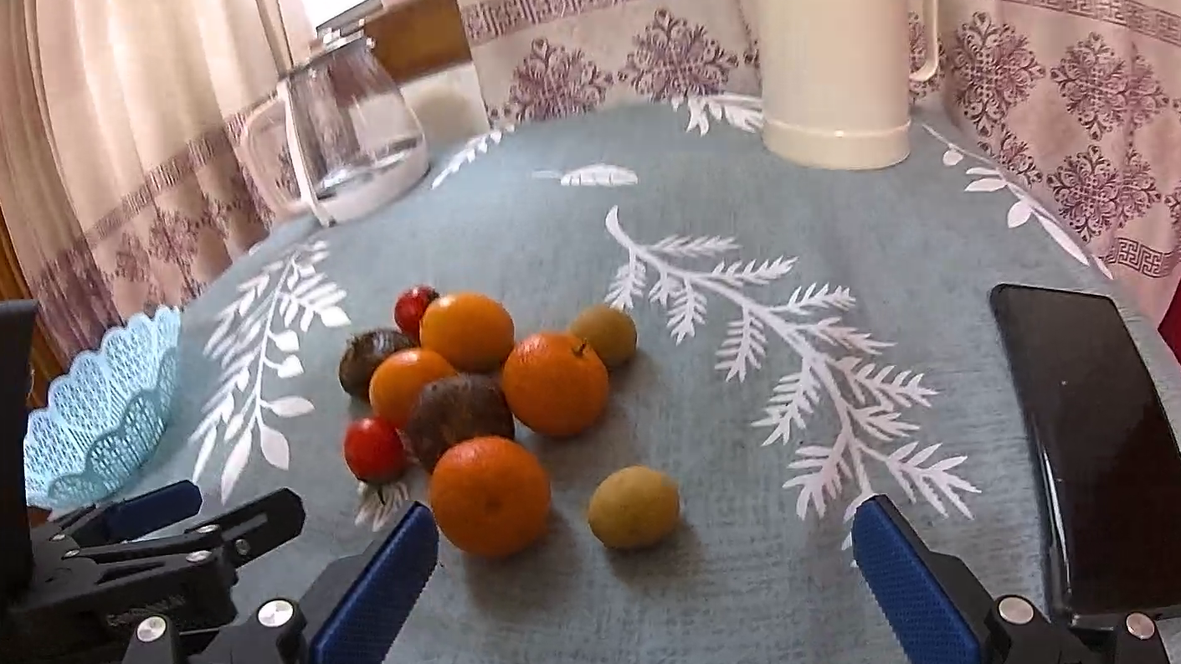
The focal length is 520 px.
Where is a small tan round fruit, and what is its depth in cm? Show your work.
Position in the image: (636, 504)
Edge pixels: (588, 507), (679, 507)
Apparent size = 679 - 588 = 91 px
Actual size ≈ 2.7 cm
Depth = focal length · actual size / apparent size = 520 · 2.7 / 91 = 15.4 cm
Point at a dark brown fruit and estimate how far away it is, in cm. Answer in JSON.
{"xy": [454, 409], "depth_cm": 18.1}
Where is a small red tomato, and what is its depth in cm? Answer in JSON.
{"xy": [376, 455], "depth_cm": 18.5}
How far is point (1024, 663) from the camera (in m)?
0.05
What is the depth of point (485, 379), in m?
0.19
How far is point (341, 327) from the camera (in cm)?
30.0
